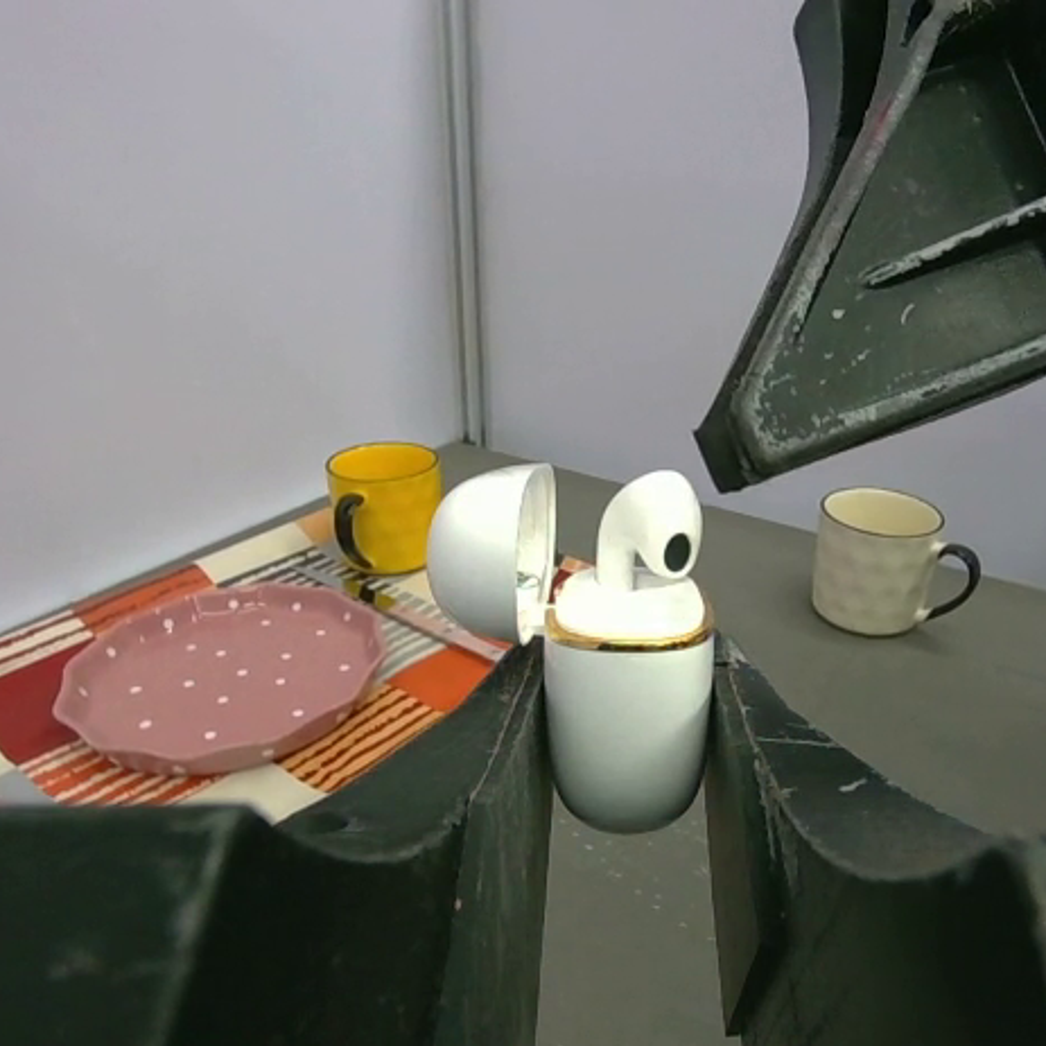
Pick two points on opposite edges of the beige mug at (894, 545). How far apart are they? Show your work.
Actual size ≈ 11.2 cm
Edge pixels: (894, 491), (894, 635)
Size in the image = 635 - 491 = 144 px
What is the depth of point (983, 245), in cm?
14.8
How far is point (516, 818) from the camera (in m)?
0.09
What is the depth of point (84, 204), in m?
0.64
